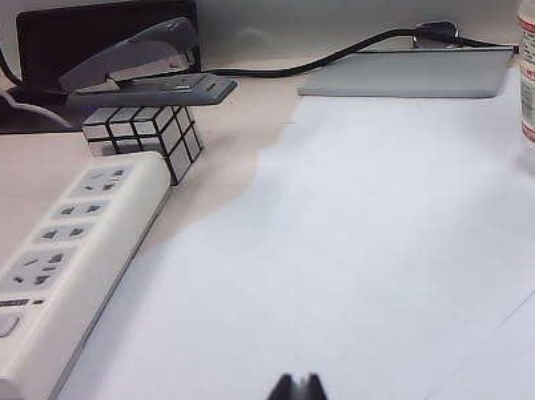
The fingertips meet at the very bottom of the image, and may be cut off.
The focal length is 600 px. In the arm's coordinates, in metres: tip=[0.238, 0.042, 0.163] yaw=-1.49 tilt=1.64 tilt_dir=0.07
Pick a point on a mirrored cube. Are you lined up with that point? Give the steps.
Mirrored cube: at (144, 136)
Where the gripper would land if it went straight down: below the picture
Gap right in the picture ~ -0.168 m
Gap up in the picture ~ 0.317 m
Picture right, in the arm's axes = (cos(yaw), sin(yaw)) = (cos(-1.49), sin(-1.49)) = (0.081, -0.997)
Picture up, in the arm's axes = (-sin(yaw), cos(yaw)) = (0.997, 0.081)
Move = gap right * picture right + gap up * picture up = -0.168 * (0.081, -0.997) + 0.317 * (0.997, 0.081) = (0.302, 0.193) m
Target = tip + move = (0.238, 0.042) + (0.302, 0.193) = (0.540, 0.235) m
Length of the move = sqrt(0.302**2 + 0.193**2) = 0.358 m
Lined up (within 0.02 m)? 0.358 >= 0.02, so no
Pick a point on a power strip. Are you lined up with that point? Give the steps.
Power strip: at (48, 281)
Where the gripper would land if it went straight down: below the picture
Gap right in the picture ~ -0.177 m
Gap up in the picture ~ 0.179 m
Picture right, in the arm's axes = (cos(yaw), sin(yaw)) = (cos(-1.49), sin(-1.49)) = (0.081, -0.997)
Picture up, in the arm's axes = (-sin(yaw), cos(yaw)) = (0.997, 0.081)
Move = gap right * picture right + gap up * picture up = -0.177 * (0.081, -0.997) + 0.179 * (0.997, 0.081) = (0.164, 0.191) m
Target = tip + move = (0.238, 0.042) + (0.164, 0.191) = (0.402, 0.233) m
Length of the move = sqrt(0.164**2 + 0.191**2) = 0.252 m
Lined up (within 0.02 m)? 0.252 >= 0.02, so no
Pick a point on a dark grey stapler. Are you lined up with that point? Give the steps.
Dark grey stapler: at (141, 60)
Where the gripper would land if it went straight down: below the picture
Gap right in the picture ~ -0.159 m
Gap up in the picture ~ 0.338 m
Picture right, in the arm's axes = (cos(yaw), sin(yaw)) = (cos(-1.49), sin(-1.49)) = (0.081, -0.997)
Picture up, in the arm's axes = (-sin(yaw), cos(yaw)) = (0.997, 0.081)
Move = gap right * picture right + gap up * picture up = -0.159 * (0.081, -0.997) + 0.338 * (0.997, 0.081) = (0.324, 0.186) m
Target = tip + move = (0.238, 0.042) + (0.324, 0.186) = (0.562, 0.228) m
Length of the move = sqrt(0.324**2 + 0.186**2) = 0.374 m
Lined up (within 0.02 m)? 0.374 >= 0.02, so no
